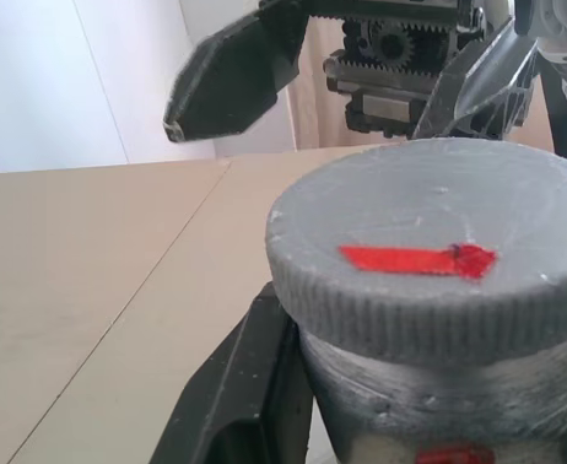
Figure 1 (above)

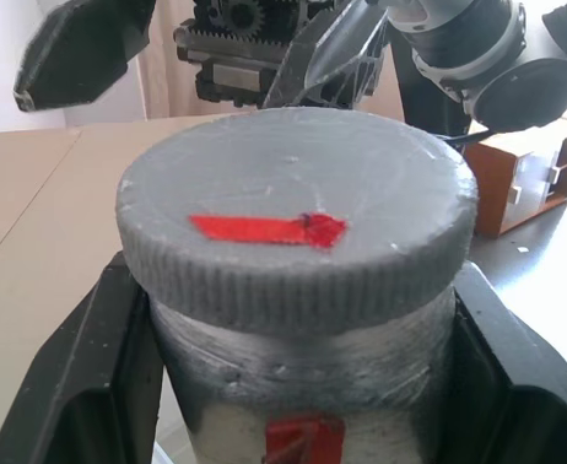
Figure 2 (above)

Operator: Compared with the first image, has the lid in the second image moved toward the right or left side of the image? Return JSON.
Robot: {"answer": "left"}
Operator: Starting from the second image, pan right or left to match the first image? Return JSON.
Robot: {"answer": "left"}
